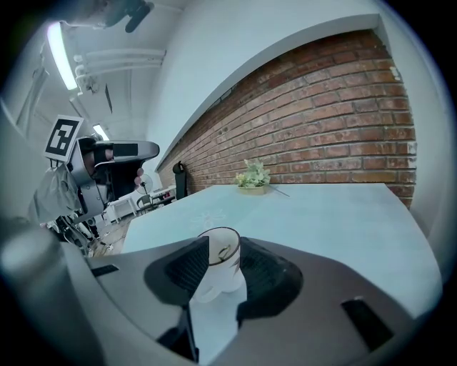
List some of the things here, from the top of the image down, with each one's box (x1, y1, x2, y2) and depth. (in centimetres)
green potted plant: [235, 159, 270, 195]; 53.3 cm
black chair: [173, 161, 188, 200]; 149.5 cm
black chair: [136, 194, 156, 214]; 285.4 cm

